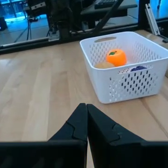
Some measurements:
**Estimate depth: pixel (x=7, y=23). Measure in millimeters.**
Roughly 4028 mm from the viewpoint.

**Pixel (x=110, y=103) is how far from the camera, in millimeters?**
Pixel (x=110, y=103) sits about 323 mm away.

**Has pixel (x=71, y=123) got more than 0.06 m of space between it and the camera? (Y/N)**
Y.

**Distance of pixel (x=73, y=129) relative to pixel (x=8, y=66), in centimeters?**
Somewhere around 58.2 cm.

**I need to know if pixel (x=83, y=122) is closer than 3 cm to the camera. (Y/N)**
N.

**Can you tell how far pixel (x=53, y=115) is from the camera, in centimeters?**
31.2 cm or so.

